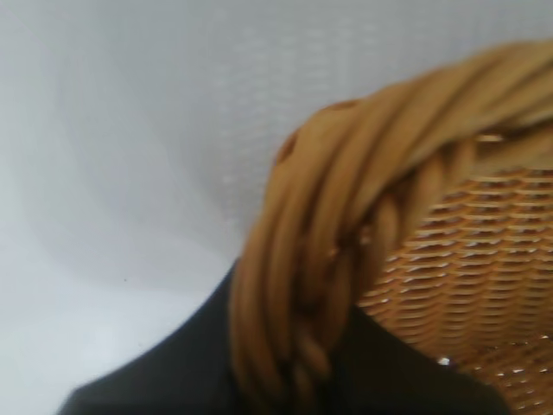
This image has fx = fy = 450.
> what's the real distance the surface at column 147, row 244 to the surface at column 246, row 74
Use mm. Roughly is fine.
86 millimetres
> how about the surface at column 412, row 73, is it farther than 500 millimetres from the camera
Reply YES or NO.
NO
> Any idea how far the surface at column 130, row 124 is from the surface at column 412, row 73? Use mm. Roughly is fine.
123 millimetres
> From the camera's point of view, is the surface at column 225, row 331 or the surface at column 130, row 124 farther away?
the surface at column 130, row 124
